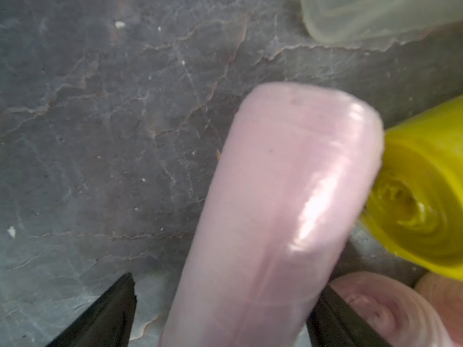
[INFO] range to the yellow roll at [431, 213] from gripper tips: 85 mm.
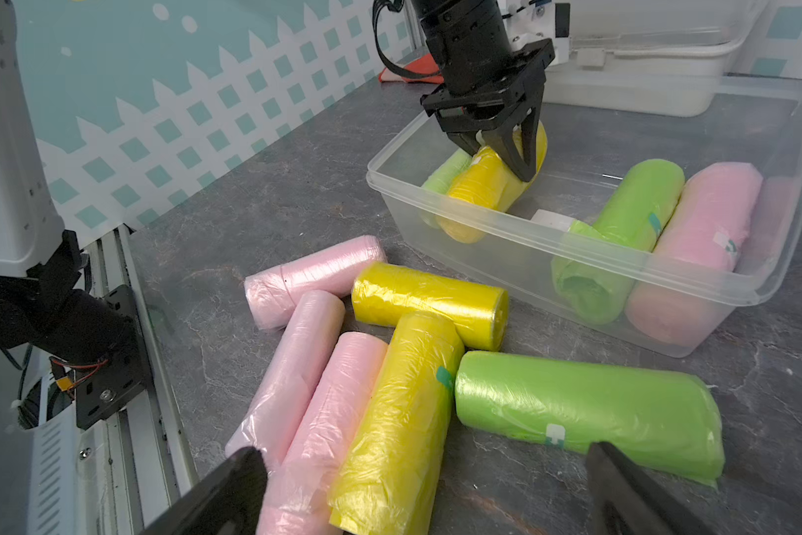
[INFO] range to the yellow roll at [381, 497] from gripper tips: 106 mm.
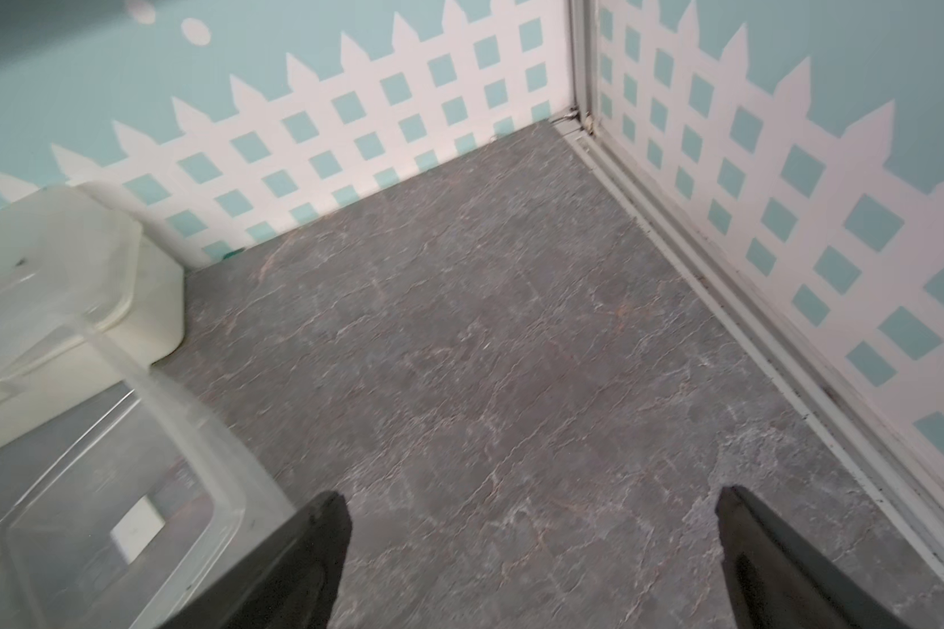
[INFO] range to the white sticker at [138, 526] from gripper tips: 423 mm.
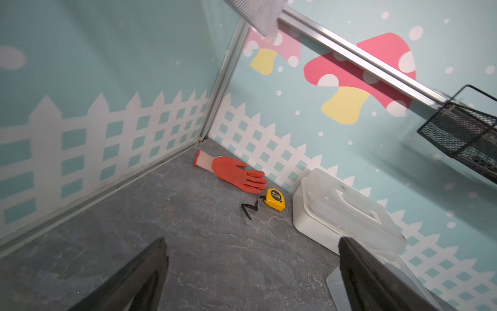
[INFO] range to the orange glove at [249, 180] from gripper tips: 429 mm.
